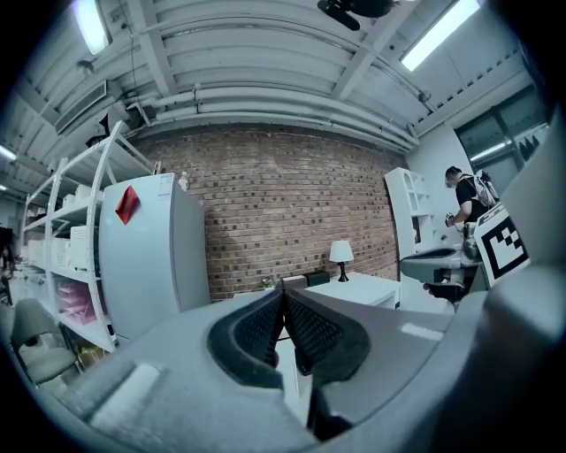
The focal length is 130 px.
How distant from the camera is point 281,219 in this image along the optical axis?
48.78 inches

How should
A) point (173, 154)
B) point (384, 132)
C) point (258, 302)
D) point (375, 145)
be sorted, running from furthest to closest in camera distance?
point (375, 145), point (384, 132), point (173, 154), point (258, 302)

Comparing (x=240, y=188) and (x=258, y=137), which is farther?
(x=258, y=137)

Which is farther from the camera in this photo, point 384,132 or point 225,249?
point 384,132

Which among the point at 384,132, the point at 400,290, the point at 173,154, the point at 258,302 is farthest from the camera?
the point at 384,132

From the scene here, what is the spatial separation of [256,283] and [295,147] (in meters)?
1.50

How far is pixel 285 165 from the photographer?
1.33 metres

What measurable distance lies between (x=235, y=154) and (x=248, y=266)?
111.7 cm

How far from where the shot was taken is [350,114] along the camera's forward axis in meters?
1.29

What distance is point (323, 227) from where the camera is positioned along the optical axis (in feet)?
4.35

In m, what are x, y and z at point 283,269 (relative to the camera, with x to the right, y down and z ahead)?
(0.002, 0.400, 1.176)

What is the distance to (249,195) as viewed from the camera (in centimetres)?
120.4

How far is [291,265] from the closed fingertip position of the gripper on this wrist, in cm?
113.5

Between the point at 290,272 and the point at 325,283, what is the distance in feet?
1.10

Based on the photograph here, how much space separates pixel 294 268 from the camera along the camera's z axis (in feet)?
3.94

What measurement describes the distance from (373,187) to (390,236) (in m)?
0.73

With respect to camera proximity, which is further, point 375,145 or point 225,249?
point 375,145

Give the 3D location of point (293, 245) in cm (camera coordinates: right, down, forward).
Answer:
(9.3, 18.6, 122.8)

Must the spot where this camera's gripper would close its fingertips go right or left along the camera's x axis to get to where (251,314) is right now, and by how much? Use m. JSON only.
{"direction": "left", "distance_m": 0.027}

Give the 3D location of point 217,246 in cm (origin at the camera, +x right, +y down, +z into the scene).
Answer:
(-57.2, 18.1, 107.6)

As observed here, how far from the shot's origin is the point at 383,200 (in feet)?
5.31

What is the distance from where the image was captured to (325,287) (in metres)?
1.01

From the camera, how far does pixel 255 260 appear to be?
1.13 m

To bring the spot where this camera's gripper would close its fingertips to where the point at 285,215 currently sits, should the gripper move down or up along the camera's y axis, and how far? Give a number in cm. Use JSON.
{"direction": "up", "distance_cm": 15.0}

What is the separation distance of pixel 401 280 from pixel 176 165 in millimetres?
3129

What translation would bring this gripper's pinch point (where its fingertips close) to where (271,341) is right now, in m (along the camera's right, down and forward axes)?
(-0.018, 0.038, -0.025)

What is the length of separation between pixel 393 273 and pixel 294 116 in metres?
2.39
